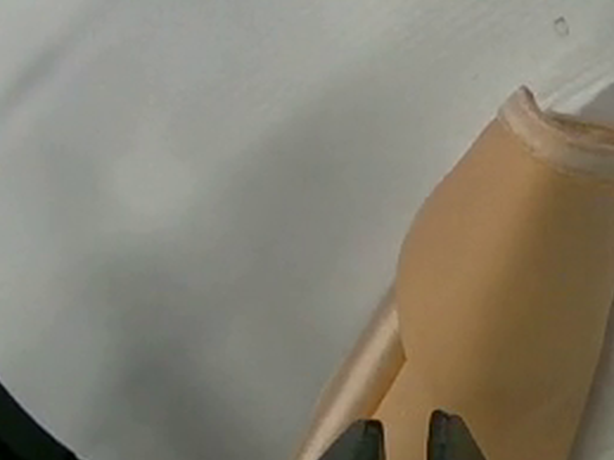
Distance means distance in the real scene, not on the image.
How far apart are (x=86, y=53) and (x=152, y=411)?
0.438ft

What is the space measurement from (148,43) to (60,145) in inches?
2.35

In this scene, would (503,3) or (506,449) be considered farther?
(503,3)

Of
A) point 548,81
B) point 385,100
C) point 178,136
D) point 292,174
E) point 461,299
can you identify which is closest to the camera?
point 461,299

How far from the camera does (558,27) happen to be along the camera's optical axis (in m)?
0.251

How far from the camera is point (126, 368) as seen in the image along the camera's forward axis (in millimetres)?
369

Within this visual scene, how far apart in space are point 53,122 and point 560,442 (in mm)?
226

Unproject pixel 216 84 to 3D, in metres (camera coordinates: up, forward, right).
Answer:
(0.048, 0.322, -0.029)

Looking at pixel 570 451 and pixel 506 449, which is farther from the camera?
pixel 570 451

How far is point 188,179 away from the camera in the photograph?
33.6cm

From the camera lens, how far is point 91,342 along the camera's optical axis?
37.9cm

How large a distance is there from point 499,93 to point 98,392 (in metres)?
0.207

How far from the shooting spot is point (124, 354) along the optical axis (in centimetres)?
36.9

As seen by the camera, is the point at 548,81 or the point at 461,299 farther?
the point at 548,81

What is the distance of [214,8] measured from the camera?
318 mm

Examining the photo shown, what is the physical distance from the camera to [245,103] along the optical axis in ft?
1.040

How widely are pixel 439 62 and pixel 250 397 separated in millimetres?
137

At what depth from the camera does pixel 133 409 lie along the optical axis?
371 mm

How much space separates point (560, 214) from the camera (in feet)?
0.712

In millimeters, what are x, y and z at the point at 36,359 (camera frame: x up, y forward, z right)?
(-54, 400, -110)

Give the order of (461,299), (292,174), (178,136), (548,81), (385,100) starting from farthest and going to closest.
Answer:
(178,136) → (292,174) → (385,100) → (548,81) → (461,299)

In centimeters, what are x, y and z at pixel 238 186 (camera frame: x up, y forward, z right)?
(1.4, 32.4, -2.2)

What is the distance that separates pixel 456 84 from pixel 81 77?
15.1cm
